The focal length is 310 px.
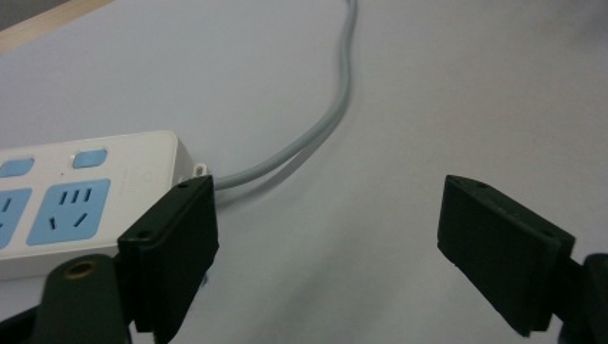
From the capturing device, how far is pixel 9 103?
0.825 ft

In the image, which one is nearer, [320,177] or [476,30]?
[320,177]

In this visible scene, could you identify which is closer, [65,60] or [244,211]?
[244,211]

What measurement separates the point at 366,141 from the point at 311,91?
0.206 ft

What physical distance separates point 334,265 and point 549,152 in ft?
0.511

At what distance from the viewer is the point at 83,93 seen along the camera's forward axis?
0.830ft

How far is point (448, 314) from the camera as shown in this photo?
0.148 meters

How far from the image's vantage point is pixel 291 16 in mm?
300

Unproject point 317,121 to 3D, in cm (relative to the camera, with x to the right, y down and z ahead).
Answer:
(1.0, -3.6, 22.2)

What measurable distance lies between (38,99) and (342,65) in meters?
0.250

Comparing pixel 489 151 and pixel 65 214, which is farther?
pixel 489 151

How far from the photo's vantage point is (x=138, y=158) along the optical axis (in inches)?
6.82

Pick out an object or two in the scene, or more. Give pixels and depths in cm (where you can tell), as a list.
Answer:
- strip [86, 199]: 16.0 cm
- cable [316, 135]

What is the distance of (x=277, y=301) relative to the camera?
156mm

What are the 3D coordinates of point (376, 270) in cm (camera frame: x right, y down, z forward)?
(3.7, 5.1, 16.1)

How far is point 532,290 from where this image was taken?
0.065m

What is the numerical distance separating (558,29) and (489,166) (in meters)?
0.175

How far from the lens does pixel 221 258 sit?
0.170 meters
